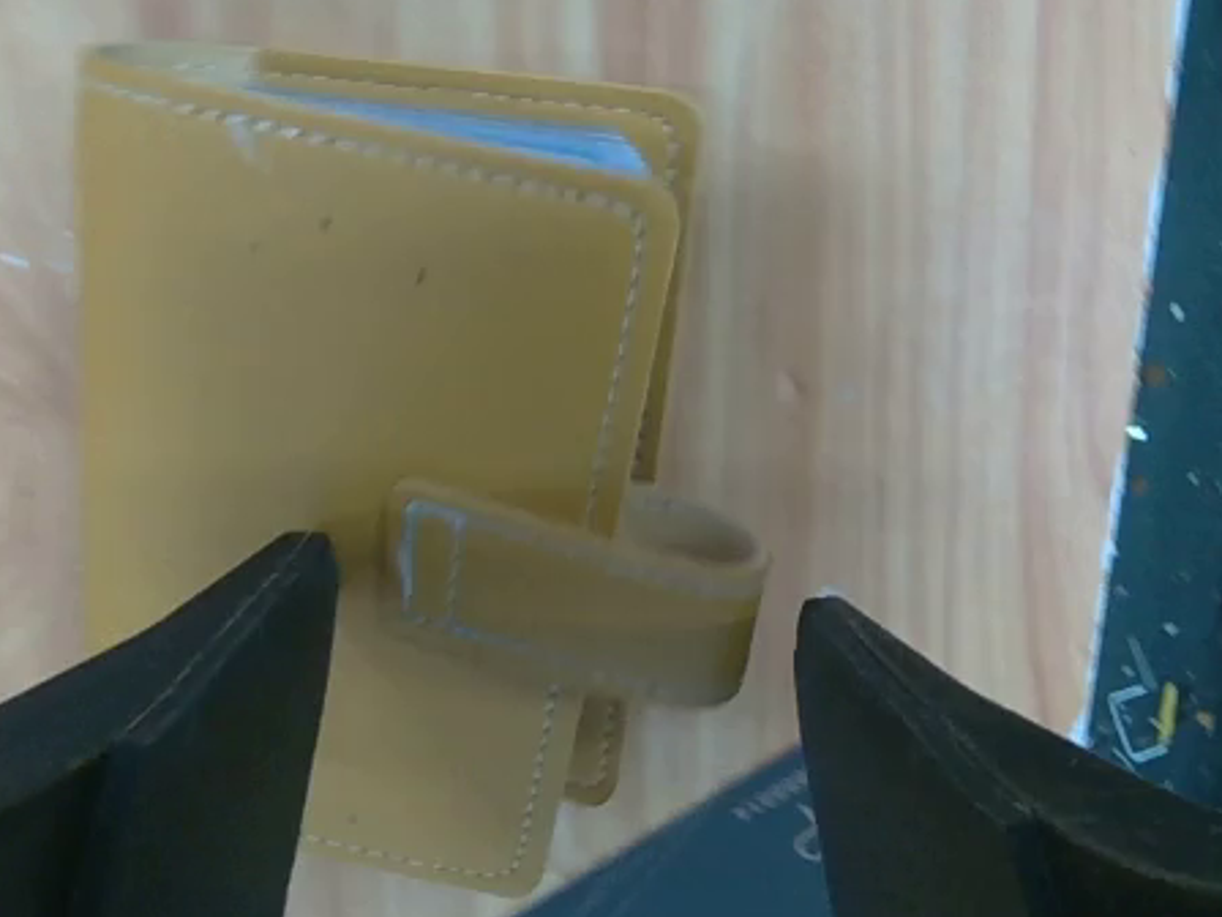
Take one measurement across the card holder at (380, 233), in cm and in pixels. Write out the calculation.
Real span: about 10.9 cm
Edges: (416, 68), (428, 878)
Apparent span = sqrt((428 - 416)^2 + (878 - 68)^2) = 810 px
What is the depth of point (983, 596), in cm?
16.7
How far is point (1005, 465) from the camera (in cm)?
16.0
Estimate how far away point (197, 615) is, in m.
0.12
